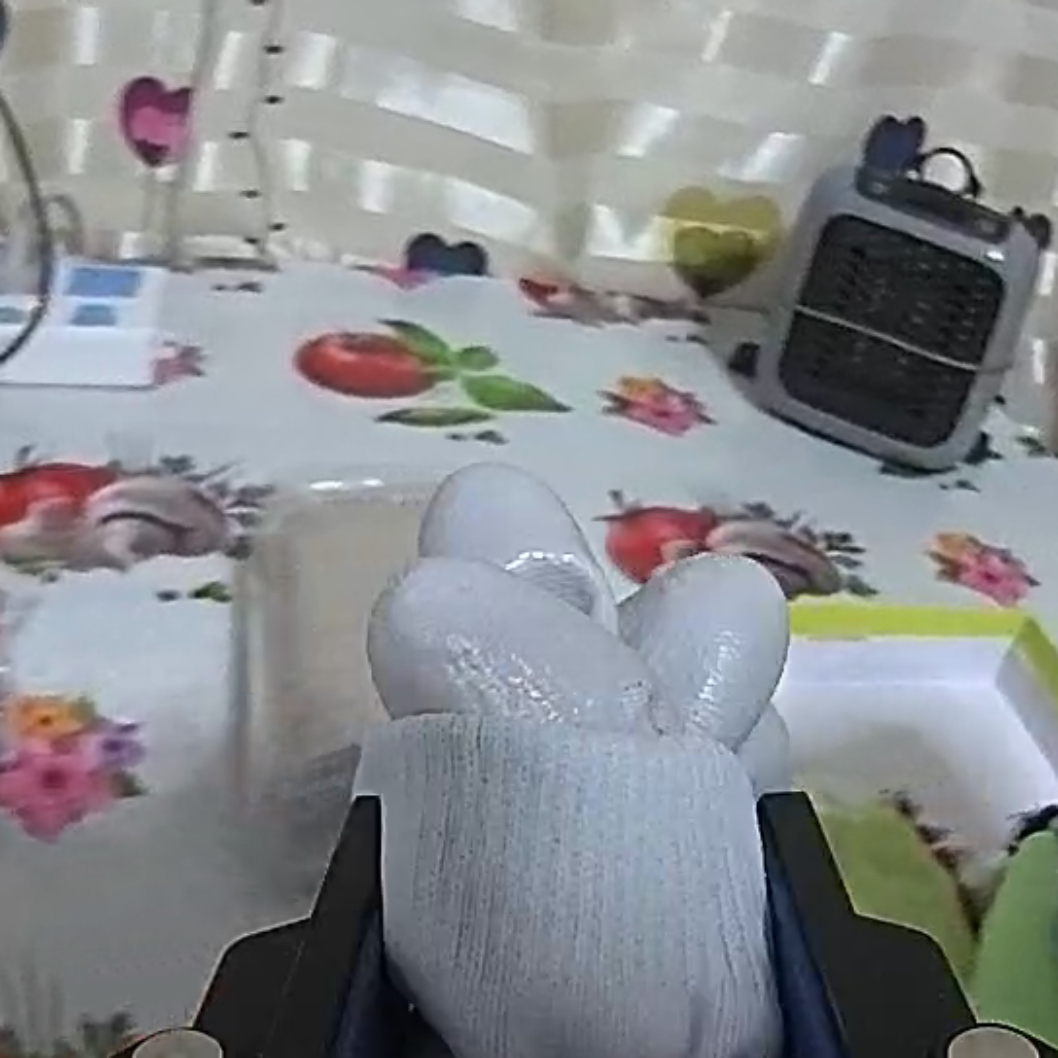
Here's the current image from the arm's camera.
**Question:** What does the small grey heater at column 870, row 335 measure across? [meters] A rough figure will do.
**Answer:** 0.13

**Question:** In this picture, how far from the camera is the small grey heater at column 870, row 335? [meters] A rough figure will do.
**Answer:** 0.56

